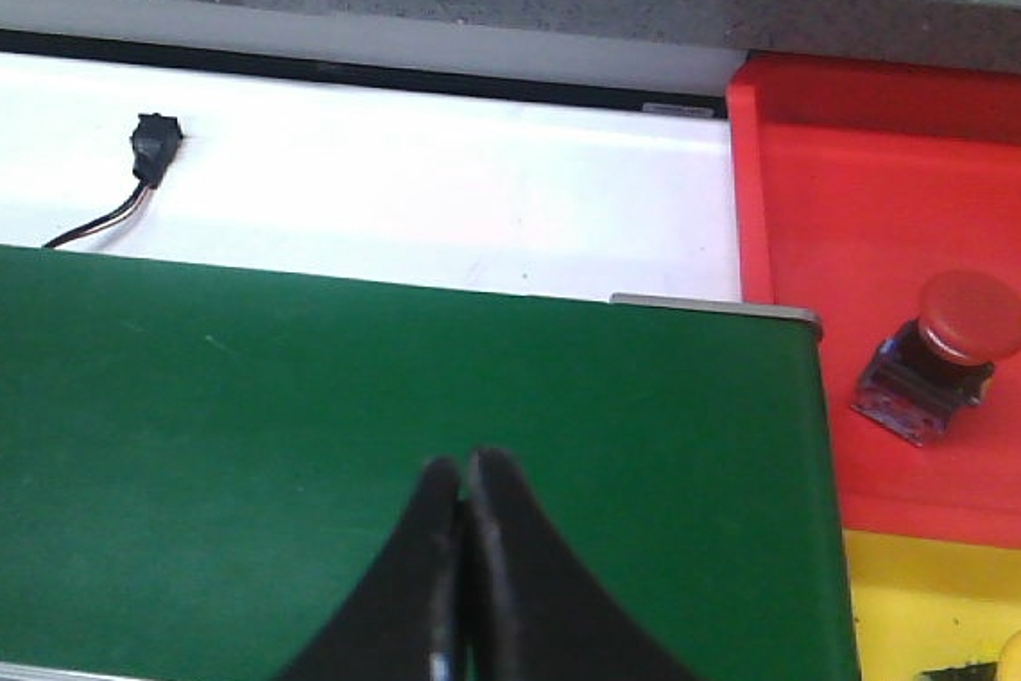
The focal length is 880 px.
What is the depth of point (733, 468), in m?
0.301
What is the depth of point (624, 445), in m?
0.304
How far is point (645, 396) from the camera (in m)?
0.315
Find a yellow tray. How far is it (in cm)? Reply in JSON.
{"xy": [939, 604], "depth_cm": 34.0}
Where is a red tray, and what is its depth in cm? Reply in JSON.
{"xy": [883, 178], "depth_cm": 46.3}
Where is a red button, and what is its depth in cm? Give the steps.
Pixel: (975, 321)
Endpoints: (974, 273), (974, 364)
Size in pixels = 364 − 273 = 91 px
Physical size ≈ 3.6 cm
Distance = focal length × physical size / size in pixels = 880 × 3.6 / 91 = 34.8 cm
